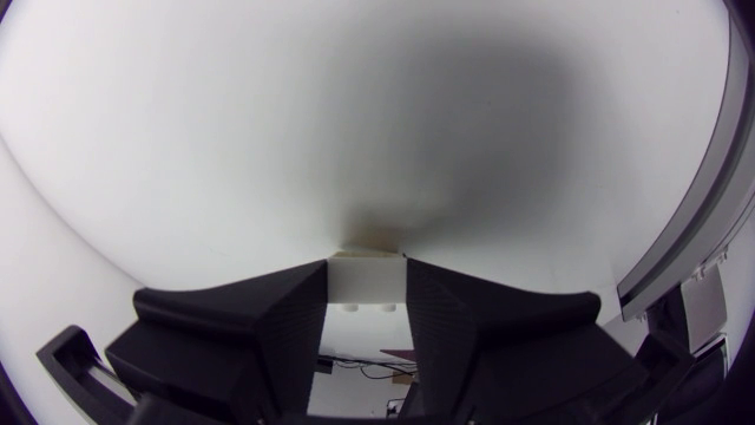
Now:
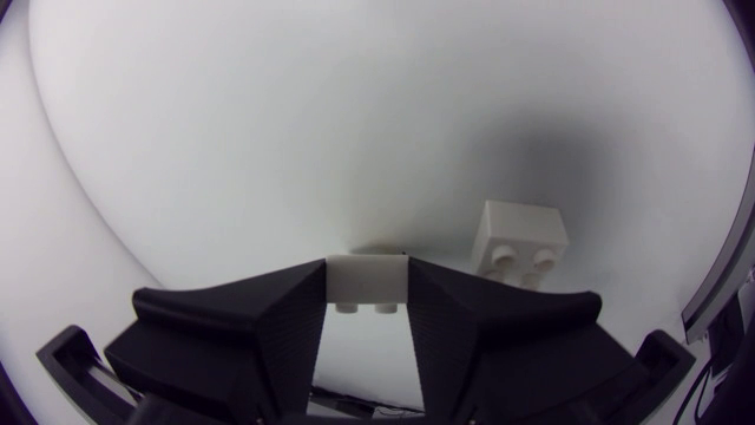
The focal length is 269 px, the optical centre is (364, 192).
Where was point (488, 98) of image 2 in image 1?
[275, 87]
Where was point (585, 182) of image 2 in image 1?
[424, 163]
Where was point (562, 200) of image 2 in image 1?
[397, 182]
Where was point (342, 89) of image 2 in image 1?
[165, 95]
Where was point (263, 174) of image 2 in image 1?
[143, 166]
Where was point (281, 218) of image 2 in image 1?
[167, 201]
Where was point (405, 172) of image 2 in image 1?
[231, 160]
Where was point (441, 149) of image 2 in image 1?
[251, 138]
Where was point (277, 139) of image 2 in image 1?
[141, 139]
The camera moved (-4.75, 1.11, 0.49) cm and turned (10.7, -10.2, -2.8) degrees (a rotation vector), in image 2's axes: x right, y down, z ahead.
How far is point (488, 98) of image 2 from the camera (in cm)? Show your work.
In image 1: (275, 87)
Lens distortion: too large to triangulate
Depth: about 7.0 cm
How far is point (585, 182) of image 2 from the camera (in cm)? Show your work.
In image 1: (424, 163)
Lens distortion: too large to triangulate
Depth: about 7.3 cm
